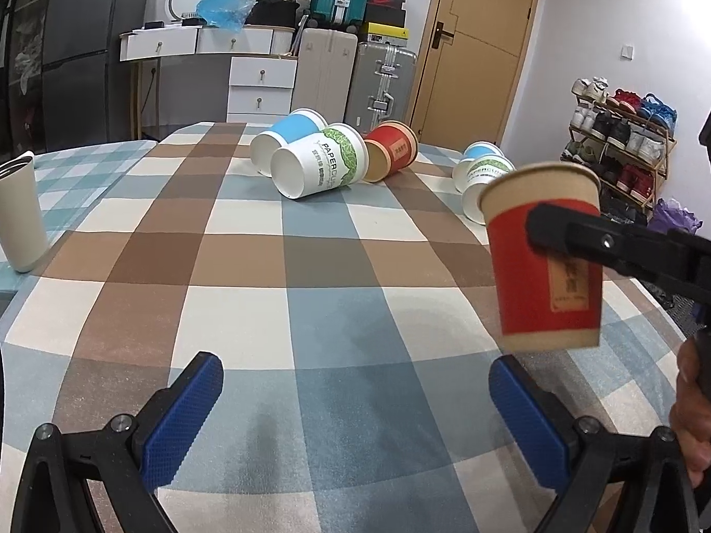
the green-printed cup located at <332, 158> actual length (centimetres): 10.4
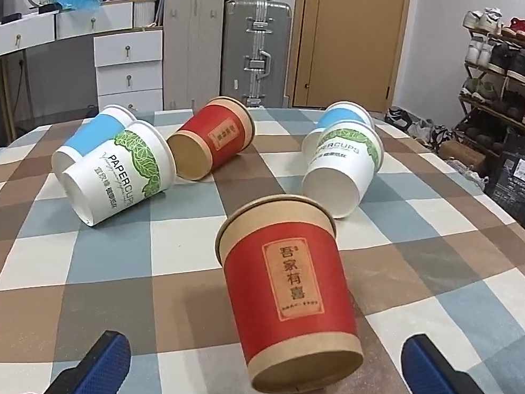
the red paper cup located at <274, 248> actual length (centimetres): 10.1
